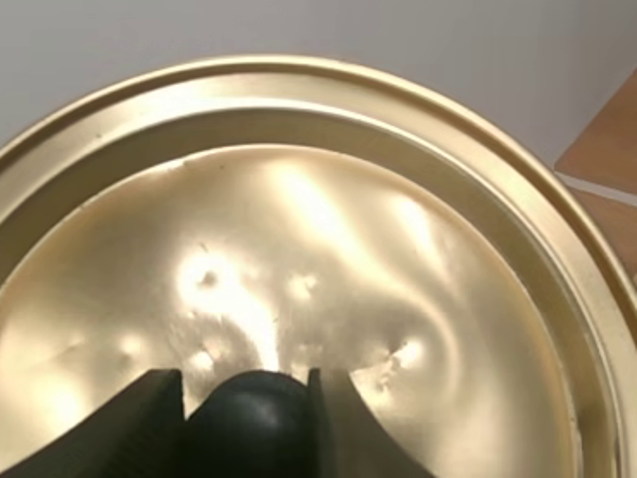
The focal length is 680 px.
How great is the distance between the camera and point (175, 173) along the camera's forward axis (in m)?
0.155

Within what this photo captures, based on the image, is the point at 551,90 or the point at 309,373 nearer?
the point at 309,373

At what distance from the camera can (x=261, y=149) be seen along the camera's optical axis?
0.511 feet

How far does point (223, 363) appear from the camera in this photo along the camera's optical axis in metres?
0.143

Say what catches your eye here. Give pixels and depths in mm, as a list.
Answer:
- gold lid [273, 249]: 150 mm

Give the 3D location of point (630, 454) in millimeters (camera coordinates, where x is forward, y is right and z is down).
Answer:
(130, 60, 42)

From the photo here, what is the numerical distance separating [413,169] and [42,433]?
0.323 ft

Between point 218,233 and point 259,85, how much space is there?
35 millimetres

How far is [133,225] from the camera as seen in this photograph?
152 millimetres

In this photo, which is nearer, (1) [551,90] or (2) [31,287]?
(2) [31,287]

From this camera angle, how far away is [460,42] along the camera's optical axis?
55.9 centimetres

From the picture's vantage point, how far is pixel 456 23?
0.548 meters

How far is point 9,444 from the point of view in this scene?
0.143 meters

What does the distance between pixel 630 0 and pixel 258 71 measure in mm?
669

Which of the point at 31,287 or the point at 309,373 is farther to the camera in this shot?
the point at 31,287

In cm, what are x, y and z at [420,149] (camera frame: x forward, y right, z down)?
(14.8, 2.2, -2.0)

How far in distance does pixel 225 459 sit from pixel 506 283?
0.071 metres

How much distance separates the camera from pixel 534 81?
639mm
